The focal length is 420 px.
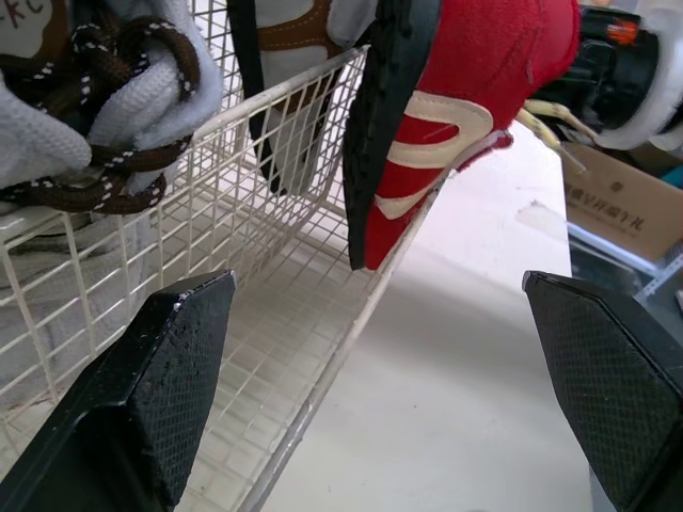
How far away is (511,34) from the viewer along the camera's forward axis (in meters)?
0.126

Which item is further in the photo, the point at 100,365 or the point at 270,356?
the point at 270,356

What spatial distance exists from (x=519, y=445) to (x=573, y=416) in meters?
0.187

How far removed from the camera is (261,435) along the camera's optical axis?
0.202 meters

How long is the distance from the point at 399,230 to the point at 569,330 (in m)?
0.114

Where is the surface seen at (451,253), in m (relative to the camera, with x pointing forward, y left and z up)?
(0.357, -0.090, -0.001)

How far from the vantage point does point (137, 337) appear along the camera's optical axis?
0.065 m

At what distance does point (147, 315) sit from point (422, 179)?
0.397 ft

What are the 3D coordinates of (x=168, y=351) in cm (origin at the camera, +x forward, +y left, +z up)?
(6.5, 2.8, -1.6)

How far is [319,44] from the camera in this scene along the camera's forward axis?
0.532ft

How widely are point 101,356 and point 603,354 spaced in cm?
8.1

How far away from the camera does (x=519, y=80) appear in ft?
0.445

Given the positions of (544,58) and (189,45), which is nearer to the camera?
(189,45)

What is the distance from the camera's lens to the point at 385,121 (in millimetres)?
140

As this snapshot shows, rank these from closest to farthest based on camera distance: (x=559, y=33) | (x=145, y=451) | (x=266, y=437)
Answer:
(x=145, y=451) < (x=559, y=33) < (x=266, y=437)

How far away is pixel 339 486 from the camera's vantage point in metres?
0.195

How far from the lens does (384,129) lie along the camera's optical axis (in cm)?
14.3
